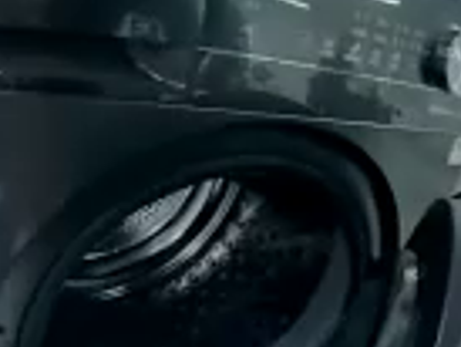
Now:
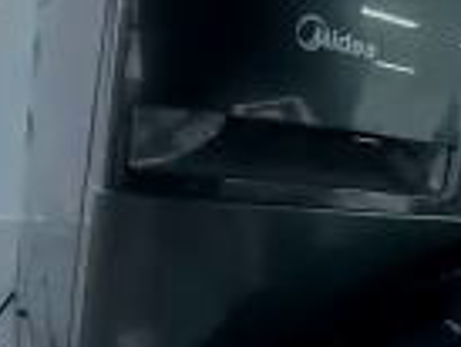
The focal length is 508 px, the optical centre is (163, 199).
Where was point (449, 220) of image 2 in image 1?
[190, 113]
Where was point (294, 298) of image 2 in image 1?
[47, 171]
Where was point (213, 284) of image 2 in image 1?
out of view
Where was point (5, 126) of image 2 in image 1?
out of view
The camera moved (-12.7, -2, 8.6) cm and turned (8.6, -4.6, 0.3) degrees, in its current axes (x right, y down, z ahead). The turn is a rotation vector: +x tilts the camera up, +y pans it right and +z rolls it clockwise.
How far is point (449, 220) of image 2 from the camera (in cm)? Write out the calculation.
Same point in image 1: (190, 113)
Lens distortion: too large to triangulate
Depth ≈ 29.3 cm
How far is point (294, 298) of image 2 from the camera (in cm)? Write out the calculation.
Same point in image 1: (47, 171)
Lens distortion: small
Without the rotation = (47, 171) rotated by (-8.6, 4.6, -0.3) degrees = (89, 248)
Disparity in x = 89 − 294 = -205 px
Pixels from centre = 89 − 163 = -74 px
Depth = (focal length × move right − pixels from centre × move ahead) ÷ disparity = (508 × (-12.7) − (-74) × 8.6) ÷ (-205) = (-6451.6 − (-636.4)) ÷ (-205) = -5815.2 ÷ (-205) = 28.4 cm
